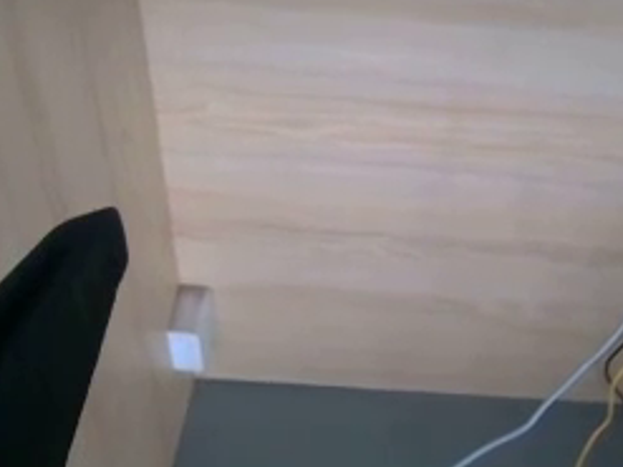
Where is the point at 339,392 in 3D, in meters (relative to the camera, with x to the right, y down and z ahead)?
(0.049, 0.248, 1.302)

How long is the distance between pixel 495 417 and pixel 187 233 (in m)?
0.55

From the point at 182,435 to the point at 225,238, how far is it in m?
0.34

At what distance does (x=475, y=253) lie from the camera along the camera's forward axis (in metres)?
1.09

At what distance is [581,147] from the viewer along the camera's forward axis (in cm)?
97.0

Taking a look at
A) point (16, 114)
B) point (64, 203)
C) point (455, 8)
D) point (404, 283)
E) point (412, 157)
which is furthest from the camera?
point (404, 283)

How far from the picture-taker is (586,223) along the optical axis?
1046 mm

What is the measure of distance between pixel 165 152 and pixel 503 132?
39.3 cm

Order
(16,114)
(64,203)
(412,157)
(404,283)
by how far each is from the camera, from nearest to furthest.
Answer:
(16,114) → (64,203) → (412,157) → (404,283)

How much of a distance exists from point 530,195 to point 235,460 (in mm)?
576

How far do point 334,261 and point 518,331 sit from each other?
0.30 m

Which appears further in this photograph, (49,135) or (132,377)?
(132,377)

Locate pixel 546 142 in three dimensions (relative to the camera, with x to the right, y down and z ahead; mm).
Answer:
(277, -104, 969)

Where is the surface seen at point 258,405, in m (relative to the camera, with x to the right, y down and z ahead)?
(-0.074, 0.264, 1.293)

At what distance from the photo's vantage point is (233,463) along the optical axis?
1.23 meters

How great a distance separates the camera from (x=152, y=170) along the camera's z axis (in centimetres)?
97.8

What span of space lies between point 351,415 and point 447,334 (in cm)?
20.1

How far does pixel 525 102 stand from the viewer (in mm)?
935

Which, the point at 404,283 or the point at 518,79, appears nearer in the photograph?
the point at 518,79

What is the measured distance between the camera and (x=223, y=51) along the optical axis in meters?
0.92

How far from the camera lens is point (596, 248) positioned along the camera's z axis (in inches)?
42.37

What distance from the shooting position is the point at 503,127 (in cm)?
95.9

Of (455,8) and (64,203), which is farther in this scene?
(455,8)
